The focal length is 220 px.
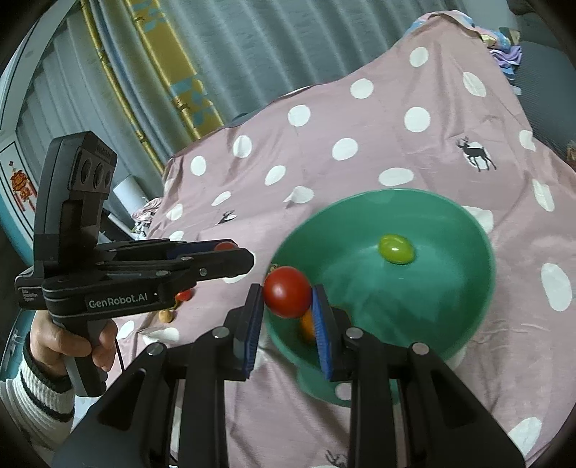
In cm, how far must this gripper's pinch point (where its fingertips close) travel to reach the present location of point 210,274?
5.3

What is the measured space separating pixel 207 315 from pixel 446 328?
1.056ft

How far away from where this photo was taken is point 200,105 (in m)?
0.938

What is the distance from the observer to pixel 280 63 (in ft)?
2.580

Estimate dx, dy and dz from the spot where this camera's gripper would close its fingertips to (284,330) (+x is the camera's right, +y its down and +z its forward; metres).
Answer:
(-0.006, 0.045, 0.048)

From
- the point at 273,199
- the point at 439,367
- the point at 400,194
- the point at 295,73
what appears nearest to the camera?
the point at 439,367

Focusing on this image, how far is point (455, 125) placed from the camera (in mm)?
331

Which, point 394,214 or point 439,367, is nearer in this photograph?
point 439,367

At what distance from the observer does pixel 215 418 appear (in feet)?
0.132

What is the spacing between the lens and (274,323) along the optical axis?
17.0 centimetres

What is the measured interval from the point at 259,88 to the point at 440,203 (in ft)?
3.345

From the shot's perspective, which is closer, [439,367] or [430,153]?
[439,367]

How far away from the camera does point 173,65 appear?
2.507ft

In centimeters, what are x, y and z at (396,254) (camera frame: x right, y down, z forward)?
(12.2, 2.2, 23.0)

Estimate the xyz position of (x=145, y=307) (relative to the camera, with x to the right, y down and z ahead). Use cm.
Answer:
(-6.9, 3.4, 8.5)

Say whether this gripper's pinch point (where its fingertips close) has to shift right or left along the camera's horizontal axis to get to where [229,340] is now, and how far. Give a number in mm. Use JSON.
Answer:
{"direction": "left", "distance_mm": 24}

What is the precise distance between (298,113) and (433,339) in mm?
624

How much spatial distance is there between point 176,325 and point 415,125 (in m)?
0.642

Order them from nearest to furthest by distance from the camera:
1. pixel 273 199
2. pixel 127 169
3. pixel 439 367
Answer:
pixel 439 367, pixel 273 199, pixel 127 169

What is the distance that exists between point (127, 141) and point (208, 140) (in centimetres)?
89.9

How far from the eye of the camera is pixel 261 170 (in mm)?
640

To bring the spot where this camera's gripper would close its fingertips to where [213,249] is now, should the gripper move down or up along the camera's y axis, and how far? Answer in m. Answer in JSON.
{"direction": "up", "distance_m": 0.025}

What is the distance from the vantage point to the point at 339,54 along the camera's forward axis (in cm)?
73.0

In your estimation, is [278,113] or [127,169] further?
[127,169]

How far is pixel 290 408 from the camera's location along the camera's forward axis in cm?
15.3

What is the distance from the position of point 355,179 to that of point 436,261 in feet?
0.865

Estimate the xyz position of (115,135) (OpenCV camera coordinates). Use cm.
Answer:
(-114.3, -65.2, 100.0)
